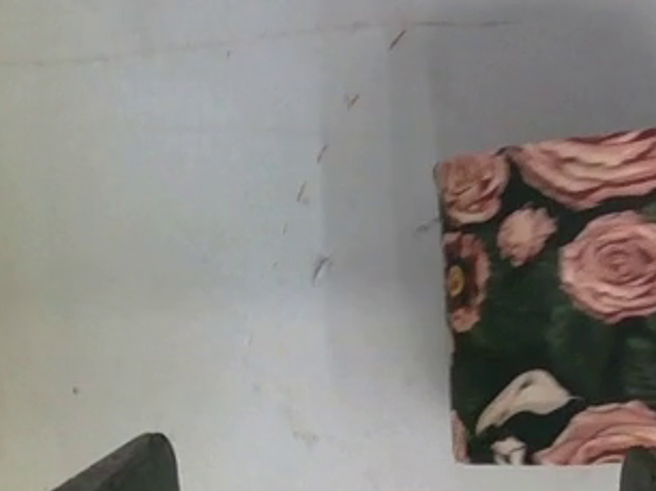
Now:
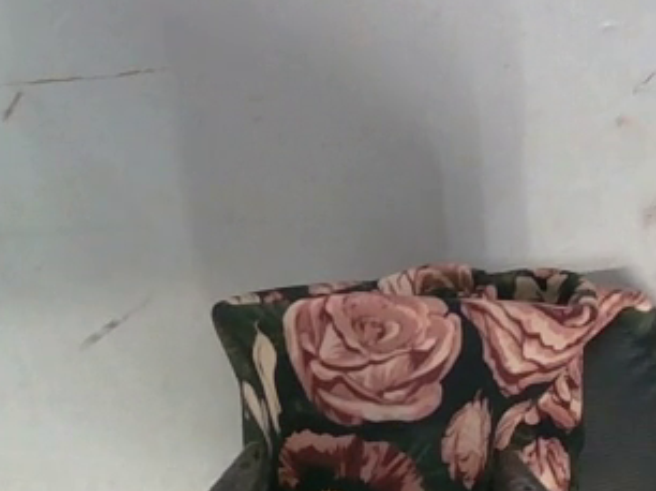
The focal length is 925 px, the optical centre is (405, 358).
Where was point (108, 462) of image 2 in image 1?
[415, 334]
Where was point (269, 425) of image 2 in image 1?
moved
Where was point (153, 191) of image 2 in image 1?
[491, 116]
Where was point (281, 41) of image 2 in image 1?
[609, 11]
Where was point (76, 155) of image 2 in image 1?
[438, 81]
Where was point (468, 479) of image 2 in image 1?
moved
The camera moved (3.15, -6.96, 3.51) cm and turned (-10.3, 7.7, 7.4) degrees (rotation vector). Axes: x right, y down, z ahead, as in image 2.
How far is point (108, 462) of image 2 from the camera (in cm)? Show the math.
Same point in image 1: (415, 334)
Lens distortion: small
With the camera's turn undone = (415, 334) rotated by (10.3, -7.7, -7.4) degrees = (275, 171)
Shift in y = 171 - 462 = -291 px
Pixels from centre = 171 - 358 = -187 px
Depth = (focal length · move down - pixels from centre · move ahead) / shift = (925 · (-6.96) - (-187) · 3.51) / (-291) = (-6438 - (-656.37)) / (-291) = -5781.63 / (-291) = 19.9 cm
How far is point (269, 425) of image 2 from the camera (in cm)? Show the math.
Same point in image 1: it moved, so can't triangulate
Estimated depth ≈ 12.2 cm
